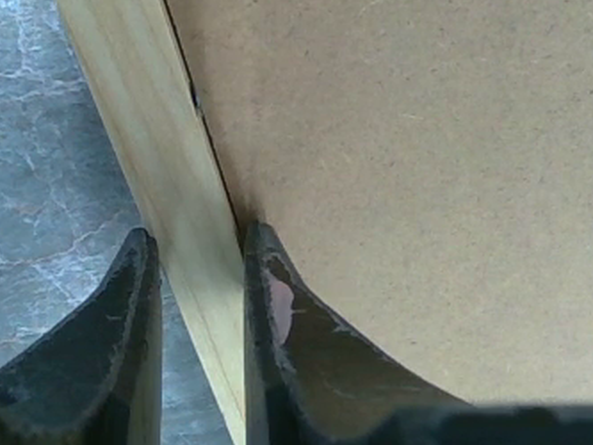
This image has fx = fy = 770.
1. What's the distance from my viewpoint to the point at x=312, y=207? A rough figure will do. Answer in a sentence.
The point at x=312, y=207 has a depth from the camera of 16 centimeters.
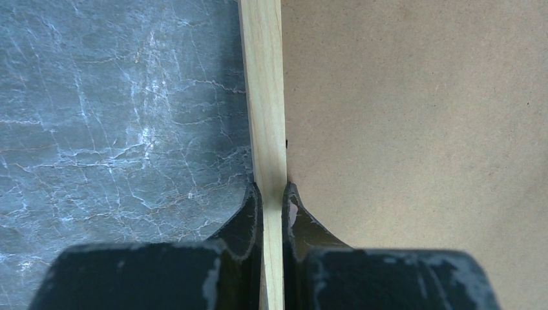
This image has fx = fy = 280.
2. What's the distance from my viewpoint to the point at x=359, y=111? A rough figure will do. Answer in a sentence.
The point at x=359, y=111 has a depth from the camera of 14 centimeters.
